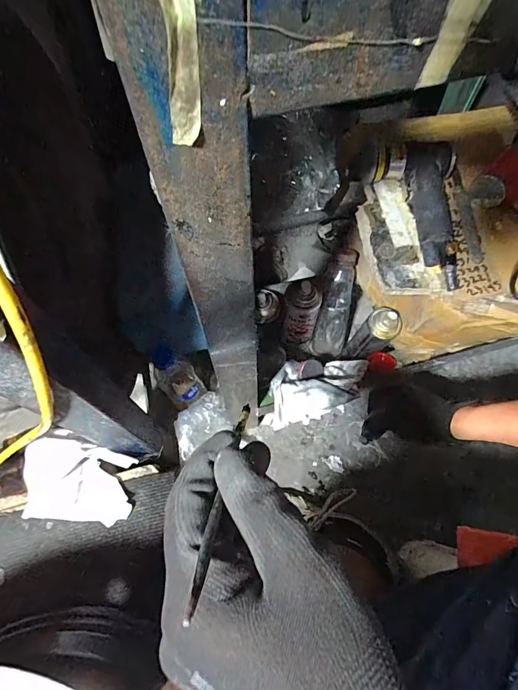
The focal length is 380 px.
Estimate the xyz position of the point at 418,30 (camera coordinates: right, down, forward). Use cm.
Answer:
(6.5, -12.7, 15.6)

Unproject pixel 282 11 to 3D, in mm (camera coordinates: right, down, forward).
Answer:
(8, -119, 137)

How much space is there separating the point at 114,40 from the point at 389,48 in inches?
4.23

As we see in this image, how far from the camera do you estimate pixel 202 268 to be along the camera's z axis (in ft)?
0.839

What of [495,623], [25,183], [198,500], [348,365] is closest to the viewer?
[198,500]

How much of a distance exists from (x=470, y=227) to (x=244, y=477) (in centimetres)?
44.0

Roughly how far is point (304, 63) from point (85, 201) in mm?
341

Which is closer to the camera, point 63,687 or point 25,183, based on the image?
point 63,687

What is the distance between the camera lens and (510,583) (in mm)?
280

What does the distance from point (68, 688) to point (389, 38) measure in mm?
410

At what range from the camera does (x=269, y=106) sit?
0.553 ft

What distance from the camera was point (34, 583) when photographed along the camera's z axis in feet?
1.506

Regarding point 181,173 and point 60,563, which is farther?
point 60,563

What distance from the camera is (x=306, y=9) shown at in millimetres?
138

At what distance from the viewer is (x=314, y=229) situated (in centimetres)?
87.2

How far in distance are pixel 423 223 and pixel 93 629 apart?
22.81 inches

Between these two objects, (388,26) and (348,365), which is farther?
(348,365)

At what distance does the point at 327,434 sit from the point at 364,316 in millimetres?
254

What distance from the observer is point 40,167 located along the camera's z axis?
15.37 inches

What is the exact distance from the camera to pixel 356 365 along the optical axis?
0.628 m

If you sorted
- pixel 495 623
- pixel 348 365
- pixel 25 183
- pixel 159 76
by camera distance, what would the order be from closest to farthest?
1. pixel 159 76
2. pixel 495 623
3. pixel 25 183
4. pixel 348 365

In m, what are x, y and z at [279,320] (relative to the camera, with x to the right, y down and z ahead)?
(0.037, -0.044, 0.694)

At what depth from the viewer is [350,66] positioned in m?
0.161
